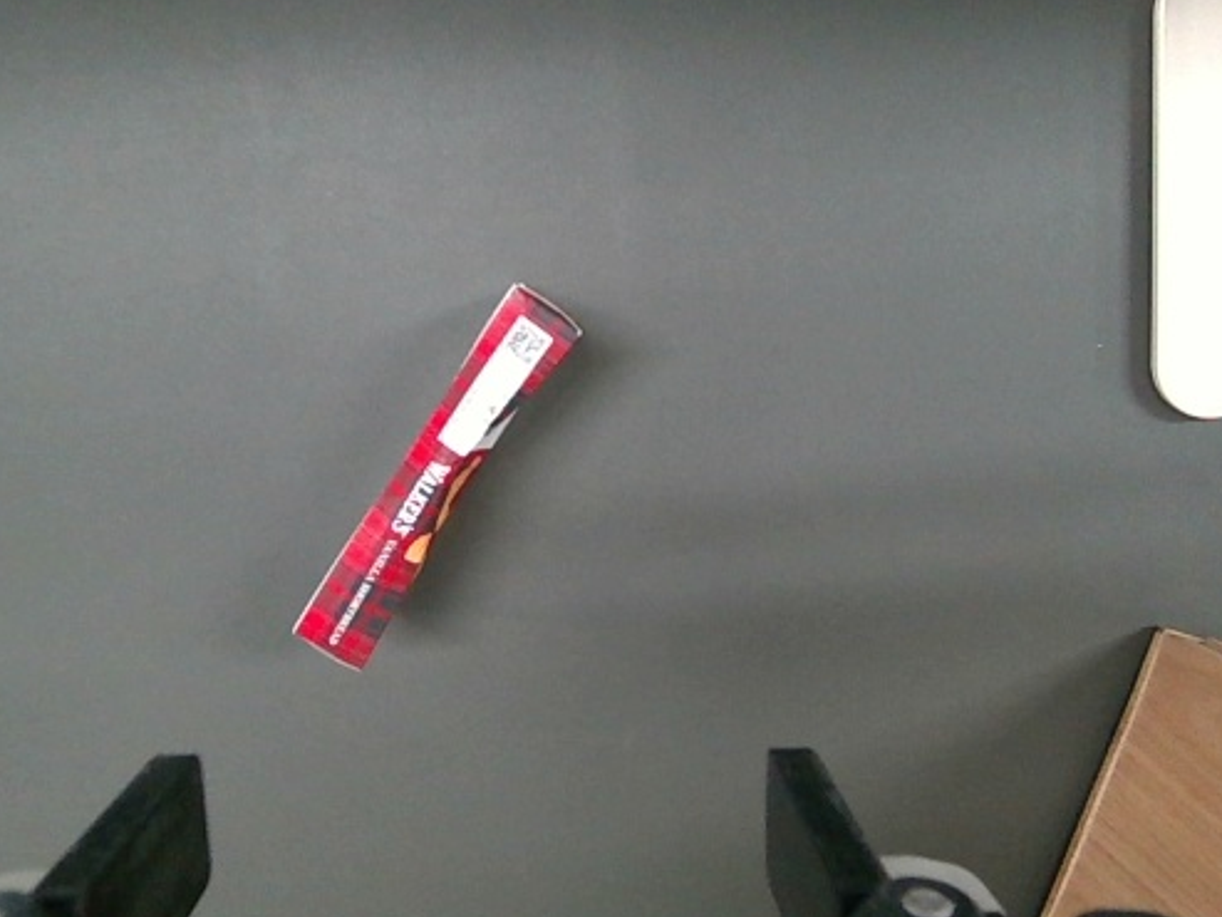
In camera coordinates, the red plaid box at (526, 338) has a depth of 477 mm.
